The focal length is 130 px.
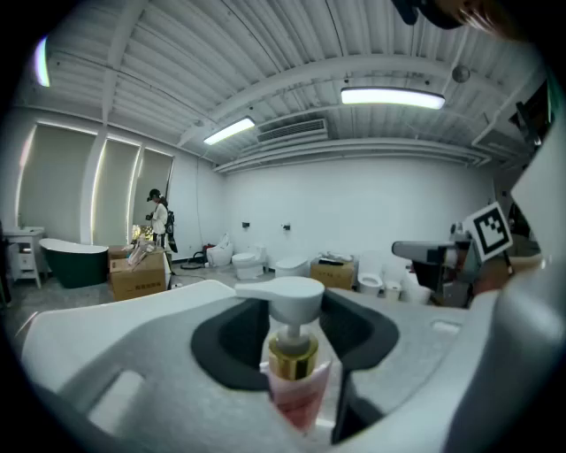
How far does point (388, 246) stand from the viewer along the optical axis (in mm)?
2015

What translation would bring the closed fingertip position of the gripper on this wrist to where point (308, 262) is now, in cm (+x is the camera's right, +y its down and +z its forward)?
(36.2, 75.2, 251.0)

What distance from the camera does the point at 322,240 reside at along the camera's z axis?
2.520 metres

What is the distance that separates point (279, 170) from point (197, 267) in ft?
9.608

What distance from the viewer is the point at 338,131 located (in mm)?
2172

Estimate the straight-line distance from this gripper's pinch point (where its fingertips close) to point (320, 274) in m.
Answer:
1.759

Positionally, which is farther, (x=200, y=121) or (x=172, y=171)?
(x=172, y=171)

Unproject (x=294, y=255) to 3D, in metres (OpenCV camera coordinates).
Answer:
(0.108, 0.688, 2.748)

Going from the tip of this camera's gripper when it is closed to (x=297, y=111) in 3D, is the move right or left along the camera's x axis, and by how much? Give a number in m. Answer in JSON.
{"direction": "right", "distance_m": 0.115}

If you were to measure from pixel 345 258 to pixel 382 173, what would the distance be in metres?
1.683

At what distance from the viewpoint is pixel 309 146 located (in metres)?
2.187

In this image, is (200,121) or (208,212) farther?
(208,212)

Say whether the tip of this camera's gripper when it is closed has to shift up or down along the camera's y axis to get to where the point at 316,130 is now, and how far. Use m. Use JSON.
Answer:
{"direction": "up", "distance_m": 1.529}

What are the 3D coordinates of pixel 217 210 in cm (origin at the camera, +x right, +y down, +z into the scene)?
(-210.4, -35.6, 359.7)

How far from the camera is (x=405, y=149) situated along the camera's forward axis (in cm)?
161.0

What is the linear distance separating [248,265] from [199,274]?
1.044m

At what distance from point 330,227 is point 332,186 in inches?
31.64

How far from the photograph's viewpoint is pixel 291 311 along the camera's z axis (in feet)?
0.254

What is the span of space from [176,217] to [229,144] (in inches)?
84.75

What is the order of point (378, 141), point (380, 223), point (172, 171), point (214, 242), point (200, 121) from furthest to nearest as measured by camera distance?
point (214, 242)
point (172, 171)
point (380, 223)
point (378, 141)
point (200, 121)

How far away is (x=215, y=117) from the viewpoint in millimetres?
1640

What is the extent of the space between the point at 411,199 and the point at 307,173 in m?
2.059

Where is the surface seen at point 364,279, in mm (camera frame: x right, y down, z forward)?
(1179, 896, 1862)

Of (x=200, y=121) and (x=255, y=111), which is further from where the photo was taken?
(x=255, y=111)

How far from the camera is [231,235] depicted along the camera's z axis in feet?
11.646

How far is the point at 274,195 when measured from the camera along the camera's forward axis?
3.015 m

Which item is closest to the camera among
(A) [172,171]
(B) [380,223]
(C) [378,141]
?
(C) [378,141]
